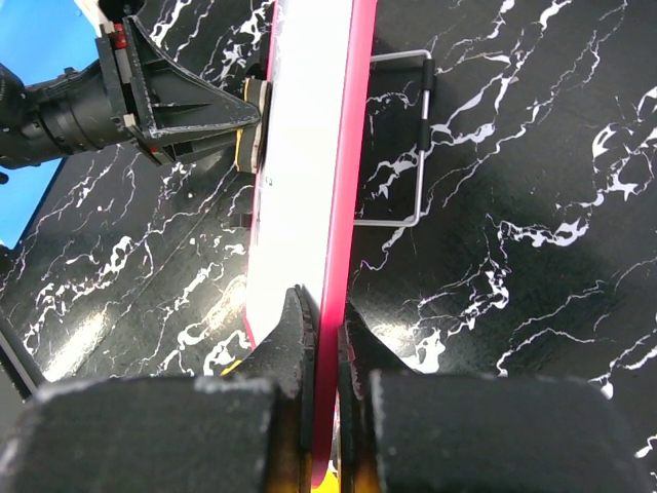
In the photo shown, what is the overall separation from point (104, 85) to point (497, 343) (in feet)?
1.205

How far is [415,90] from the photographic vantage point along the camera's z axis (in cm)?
35.6

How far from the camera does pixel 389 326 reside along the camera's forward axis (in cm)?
35.2

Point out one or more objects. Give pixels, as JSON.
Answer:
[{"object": "wire bracket", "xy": [409, 144]}]

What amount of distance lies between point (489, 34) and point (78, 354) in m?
0.539

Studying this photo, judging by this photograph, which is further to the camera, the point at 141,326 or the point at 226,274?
the point at 141,326

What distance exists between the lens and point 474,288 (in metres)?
0.332

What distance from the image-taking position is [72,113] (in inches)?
11.82

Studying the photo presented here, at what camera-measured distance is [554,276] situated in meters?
0.314

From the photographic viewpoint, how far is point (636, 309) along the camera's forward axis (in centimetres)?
29.6

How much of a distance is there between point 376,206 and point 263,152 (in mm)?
109

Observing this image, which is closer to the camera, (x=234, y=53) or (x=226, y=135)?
(x=226, y=135)

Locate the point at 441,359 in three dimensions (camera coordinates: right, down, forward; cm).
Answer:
(9.2, 9.1, 33.7)

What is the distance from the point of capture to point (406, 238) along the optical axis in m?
0.352

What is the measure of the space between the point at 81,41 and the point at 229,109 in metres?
0.311

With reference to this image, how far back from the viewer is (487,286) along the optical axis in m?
0.329

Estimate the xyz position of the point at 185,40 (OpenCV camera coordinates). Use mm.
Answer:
(-162, -231, 438)

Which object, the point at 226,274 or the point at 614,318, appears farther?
the point at 226,274
